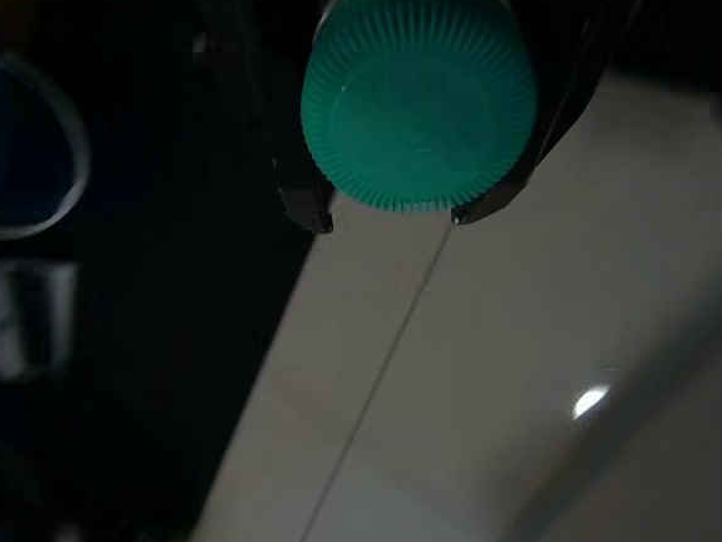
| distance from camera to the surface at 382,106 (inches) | 2.6 |
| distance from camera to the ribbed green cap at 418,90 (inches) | 2.5 |
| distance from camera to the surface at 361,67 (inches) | 2.5 |
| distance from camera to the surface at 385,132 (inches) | 2.7 |
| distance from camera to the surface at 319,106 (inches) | 2.6 |
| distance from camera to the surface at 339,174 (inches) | 2.9 |
